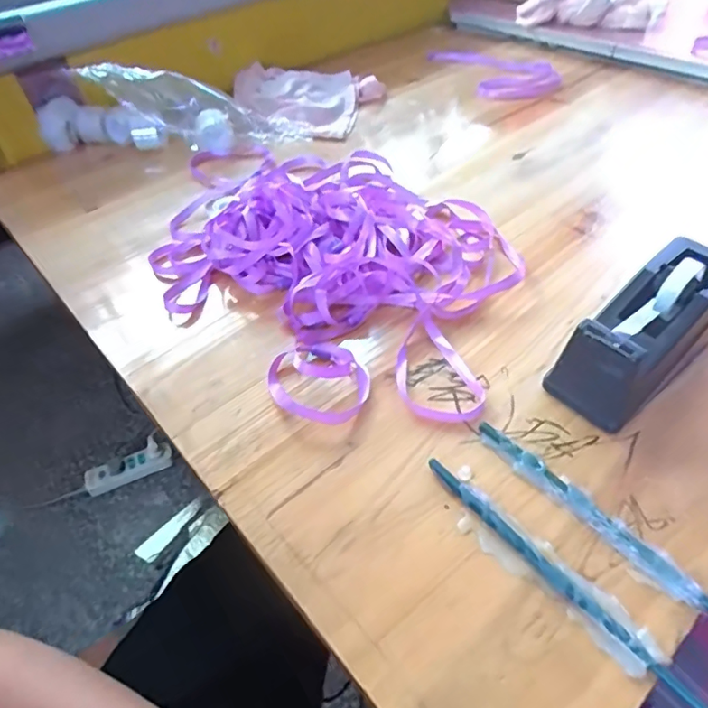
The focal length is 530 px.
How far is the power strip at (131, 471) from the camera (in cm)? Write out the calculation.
Edges: (83, 485), (171, 448)
True span ~ 21.4 cm
Apparent span = sqrt((171 - 83)**2 + (485 - 448)**2) = 95 px
Distance from the camera = focal length * true span / apparent span = 530 * 21.4 / 95 = 119.4 cm
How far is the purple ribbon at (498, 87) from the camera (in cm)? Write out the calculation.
Edges: (428, 58), (559, 74)
True span ~ 21.2 cm
Apparent span = sqrt((559 - 428)**2 + (74 - 58)**2) = 132 px
Distance from the camera = focal length * true span / apparent span = 530 * 21.2 / 132 = 85.1 cm
